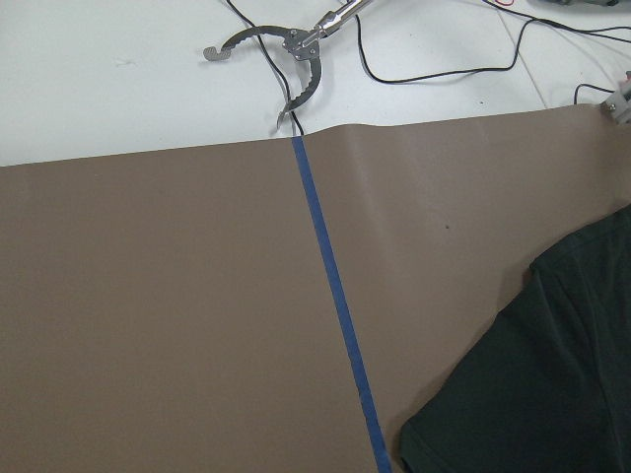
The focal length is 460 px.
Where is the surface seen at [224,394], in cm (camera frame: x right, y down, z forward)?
(-6.8, 11.5, 33.9)

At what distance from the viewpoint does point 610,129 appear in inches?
20.31

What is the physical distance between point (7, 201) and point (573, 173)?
0.532m

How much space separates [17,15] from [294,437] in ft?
1.907

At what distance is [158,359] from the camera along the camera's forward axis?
13.37 inches

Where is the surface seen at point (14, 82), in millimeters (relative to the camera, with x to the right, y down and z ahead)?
(-341, -178, 515)

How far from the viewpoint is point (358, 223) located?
413 millimetres

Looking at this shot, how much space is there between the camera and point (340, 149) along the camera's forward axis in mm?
438

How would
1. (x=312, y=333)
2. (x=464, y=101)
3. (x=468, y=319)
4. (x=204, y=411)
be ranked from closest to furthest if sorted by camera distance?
1. (x=204, y=411)
2. (x=312, y=333)
3. (x=468, y=319)
4. (x=464, y=101)

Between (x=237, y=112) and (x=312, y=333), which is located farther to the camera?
(x=237, y=112)

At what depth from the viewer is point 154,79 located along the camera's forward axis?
55.4cm

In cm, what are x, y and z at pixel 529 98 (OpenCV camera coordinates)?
(31.0, -20.5, 66.5)

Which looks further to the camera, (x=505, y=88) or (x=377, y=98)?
(x=505, y=88)

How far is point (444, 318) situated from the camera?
15.55 inches

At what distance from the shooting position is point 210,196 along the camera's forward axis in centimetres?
39.7

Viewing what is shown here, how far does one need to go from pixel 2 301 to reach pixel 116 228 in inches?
3.74

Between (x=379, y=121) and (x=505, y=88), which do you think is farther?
(x=505, y=88)

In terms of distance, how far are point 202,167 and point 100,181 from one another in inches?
3.34

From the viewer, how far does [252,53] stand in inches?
23.54

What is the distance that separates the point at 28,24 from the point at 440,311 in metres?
0.577

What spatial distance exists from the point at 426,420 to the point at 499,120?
320 mm

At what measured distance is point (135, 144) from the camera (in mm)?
514

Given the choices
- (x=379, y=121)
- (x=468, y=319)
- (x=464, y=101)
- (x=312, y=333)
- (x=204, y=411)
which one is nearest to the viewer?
(x=204, y=411)
